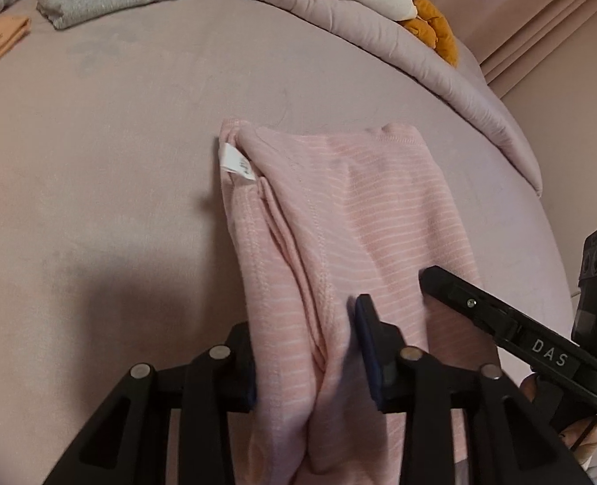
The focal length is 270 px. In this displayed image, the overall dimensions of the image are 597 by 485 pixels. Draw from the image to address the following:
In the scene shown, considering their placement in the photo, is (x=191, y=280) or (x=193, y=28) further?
(x=193, y=28)

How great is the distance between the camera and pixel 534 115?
980 millimetres

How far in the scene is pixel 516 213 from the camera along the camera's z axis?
45.7 cm

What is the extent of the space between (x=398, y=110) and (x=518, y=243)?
34.4cm

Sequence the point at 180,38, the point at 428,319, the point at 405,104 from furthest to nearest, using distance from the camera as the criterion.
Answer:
the point at 405,104, the point at 180,38, the point at 428,319

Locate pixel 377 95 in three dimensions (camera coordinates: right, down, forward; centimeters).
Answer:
(11.6, -22.2, 35.4)

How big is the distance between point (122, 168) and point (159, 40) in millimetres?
189

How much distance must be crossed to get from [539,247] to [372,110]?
0.55 m

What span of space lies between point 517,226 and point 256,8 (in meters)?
0.66

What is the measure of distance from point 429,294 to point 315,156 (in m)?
0.12

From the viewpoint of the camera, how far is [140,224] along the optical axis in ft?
0.47

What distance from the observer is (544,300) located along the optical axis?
381mm

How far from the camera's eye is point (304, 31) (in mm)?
363

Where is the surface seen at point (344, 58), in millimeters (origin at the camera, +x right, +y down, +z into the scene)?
(70, -304, 370)

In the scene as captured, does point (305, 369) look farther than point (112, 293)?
No

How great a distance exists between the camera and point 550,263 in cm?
48.5

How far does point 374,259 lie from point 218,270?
93 mm

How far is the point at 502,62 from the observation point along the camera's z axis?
3.102ft

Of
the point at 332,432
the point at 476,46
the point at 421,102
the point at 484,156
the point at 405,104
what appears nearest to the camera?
the point at 332,432

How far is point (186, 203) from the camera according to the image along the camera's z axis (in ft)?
0.53

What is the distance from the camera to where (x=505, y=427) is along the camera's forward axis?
41 mm

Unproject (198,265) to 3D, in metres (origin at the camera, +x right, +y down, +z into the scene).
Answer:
(-0.058, 0.014, 0.149)

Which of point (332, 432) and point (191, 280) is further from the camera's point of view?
point (191, 280)
